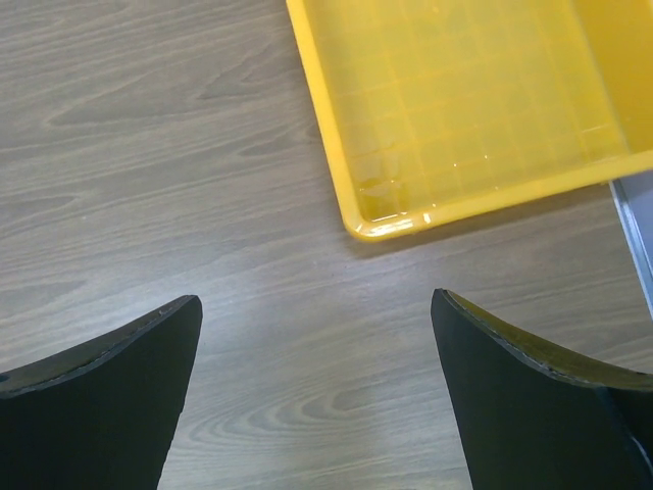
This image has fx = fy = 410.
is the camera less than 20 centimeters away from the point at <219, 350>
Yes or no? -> No
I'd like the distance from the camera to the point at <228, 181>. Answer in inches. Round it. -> 13 inches
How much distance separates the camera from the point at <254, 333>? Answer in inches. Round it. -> 12 inches
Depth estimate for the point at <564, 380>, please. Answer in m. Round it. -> 0.07 meters
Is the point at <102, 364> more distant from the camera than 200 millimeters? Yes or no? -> No
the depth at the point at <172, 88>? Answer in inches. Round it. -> 14 inches
